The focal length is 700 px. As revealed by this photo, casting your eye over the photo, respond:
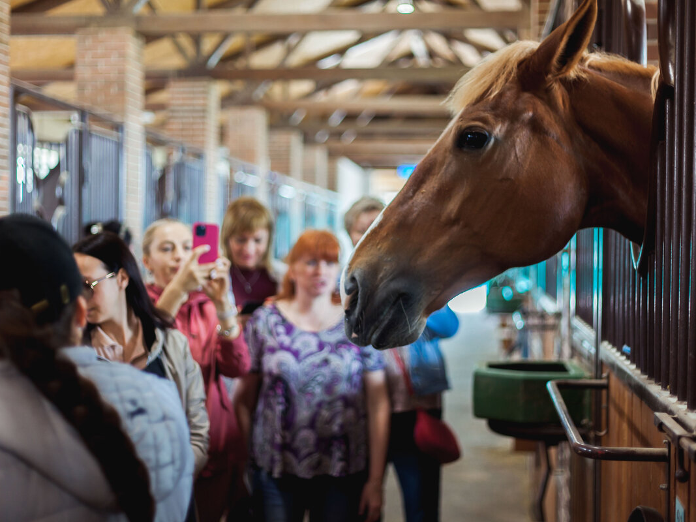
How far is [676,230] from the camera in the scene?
1.34m

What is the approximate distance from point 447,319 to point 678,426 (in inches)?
64.6

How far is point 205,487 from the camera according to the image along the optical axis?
2.51 meters

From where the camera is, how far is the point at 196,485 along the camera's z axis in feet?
8.23

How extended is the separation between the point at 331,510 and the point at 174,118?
353 inches

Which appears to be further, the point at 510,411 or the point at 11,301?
the point at 510,411

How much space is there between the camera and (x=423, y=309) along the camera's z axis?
1.53 m

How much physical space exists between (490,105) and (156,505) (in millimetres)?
1044

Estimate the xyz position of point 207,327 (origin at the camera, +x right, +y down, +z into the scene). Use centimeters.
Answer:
(-55, 26, 270)

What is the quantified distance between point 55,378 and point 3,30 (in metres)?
5.20

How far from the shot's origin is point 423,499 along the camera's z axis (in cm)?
291

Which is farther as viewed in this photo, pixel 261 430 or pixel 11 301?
pixel 261 430

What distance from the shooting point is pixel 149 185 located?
27.0 feet

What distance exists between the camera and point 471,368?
32.6 feet

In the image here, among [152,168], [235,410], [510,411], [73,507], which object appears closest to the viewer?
[73,507]

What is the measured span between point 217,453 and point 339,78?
381 inches

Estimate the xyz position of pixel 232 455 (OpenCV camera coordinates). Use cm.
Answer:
(-43, 72, 258)

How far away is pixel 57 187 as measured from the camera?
230 inches

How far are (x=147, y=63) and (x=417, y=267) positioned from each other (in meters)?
10.9

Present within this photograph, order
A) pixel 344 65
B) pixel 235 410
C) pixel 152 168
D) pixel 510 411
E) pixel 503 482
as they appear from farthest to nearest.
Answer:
pixel 344 65 > pixel 152 168 > pixel 503 482 > pixel 235 410 > pixel 510 411

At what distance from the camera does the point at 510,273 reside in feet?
26.4

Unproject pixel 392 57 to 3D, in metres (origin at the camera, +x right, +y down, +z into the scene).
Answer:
(1.12, -5.14, 17.56)

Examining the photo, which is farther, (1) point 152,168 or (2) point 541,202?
(1) point 152,168
